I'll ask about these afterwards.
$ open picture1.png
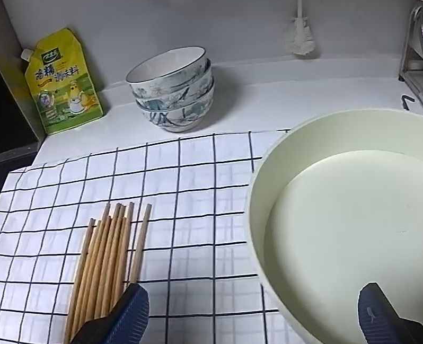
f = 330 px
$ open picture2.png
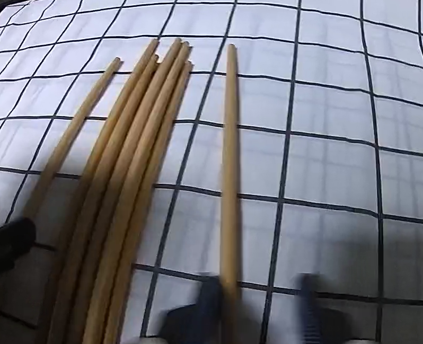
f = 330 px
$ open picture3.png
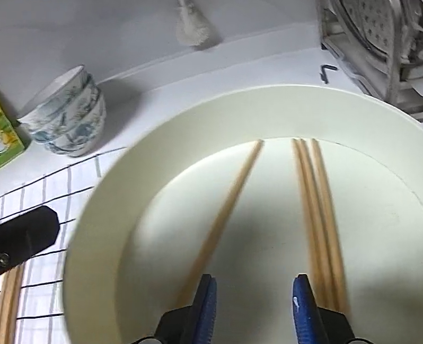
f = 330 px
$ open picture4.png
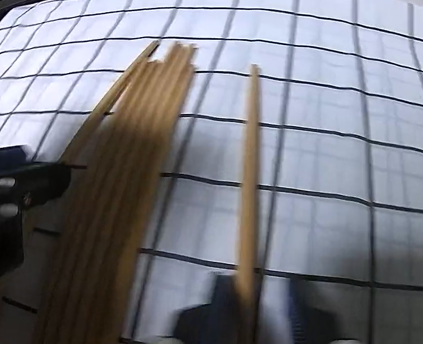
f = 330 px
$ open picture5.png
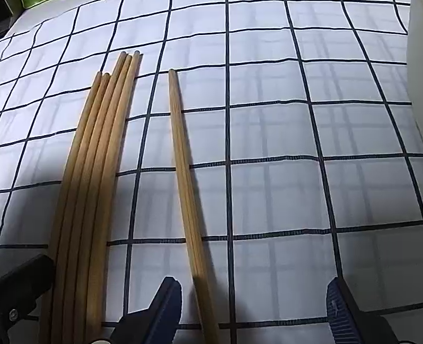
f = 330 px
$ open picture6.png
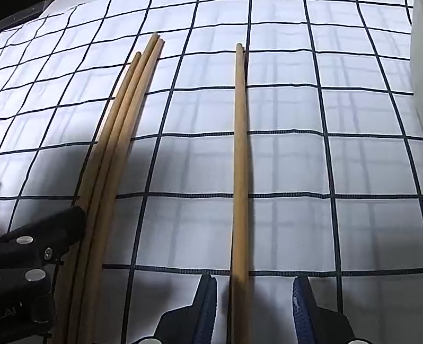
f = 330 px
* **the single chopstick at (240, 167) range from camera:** 16.5 cm
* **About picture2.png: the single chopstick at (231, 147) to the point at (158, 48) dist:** 10.1 cm
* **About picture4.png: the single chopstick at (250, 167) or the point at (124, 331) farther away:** the single chopstick at (250, 167)
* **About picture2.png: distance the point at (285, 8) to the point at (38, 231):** 21.4 cm
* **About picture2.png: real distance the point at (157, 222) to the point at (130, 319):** 4.4 cm
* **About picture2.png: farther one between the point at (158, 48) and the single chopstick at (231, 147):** the point at (158, 48)
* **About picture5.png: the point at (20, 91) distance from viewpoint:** 23.8 cm
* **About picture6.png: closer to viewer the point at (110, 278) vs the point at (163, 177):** the point at (110, 278)
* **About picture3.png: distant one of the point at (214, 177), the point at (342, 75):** the point at (342, 75)
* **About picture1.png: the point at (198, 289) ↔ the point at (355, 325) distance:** 15.3 cm
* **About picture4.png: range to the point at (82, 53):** 22.9 cm
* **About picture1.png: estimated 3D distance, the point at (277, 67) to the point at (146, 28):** 22.5 cm
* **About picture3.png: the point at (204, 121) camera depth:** 30.2 cm
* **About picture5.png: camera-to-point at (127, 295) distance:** 13.4 cm
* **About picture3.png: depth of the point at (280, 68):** 45.1 cm
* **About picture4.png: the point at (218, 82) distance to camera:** 19.1 cm
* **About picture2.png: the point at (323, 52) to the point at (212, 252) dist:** 14.4 cm
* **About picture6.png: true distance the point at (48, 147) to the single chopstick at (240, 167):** 13.4 cm
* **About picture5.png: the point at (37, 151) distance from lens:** 19.6 cm
